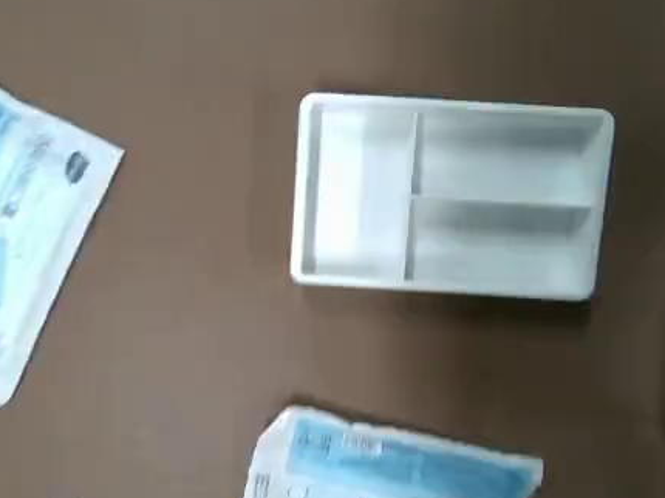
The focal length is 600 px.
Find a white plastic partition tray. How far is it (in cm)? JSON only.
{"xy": [439, 195], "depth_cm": 48.9}
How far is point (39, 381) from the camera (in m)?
0.526
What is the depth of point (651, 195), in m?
0.483
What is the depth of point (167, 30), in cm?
48.3
